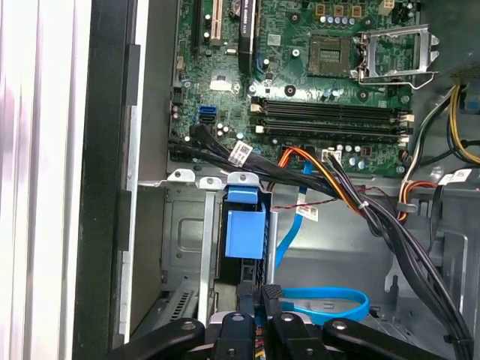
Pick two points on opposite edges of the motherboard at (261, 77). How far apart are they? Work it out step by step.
Real size ≈ 24.2 cm
Endpoints: (175, 71), (411, 89)
Apparent size = √((411 − 175)² + (89 − 71)²) = 237 px
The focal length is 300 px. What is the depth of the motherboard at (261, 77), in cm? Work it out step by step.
Depth = focal length × real size ÷ apparent size = 300 × 24.2 ÷ 237 = 30.6 cm
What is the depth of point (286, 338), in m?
0.096
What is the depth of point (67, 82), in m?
0.327
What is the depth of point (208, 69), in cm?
30.5
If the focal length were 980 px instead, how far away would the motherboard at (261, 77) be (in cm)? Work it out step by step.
Depth = focal length × real size ÷ apparent size = 980 × 24.2 ÷ 237 = 100.1 cm
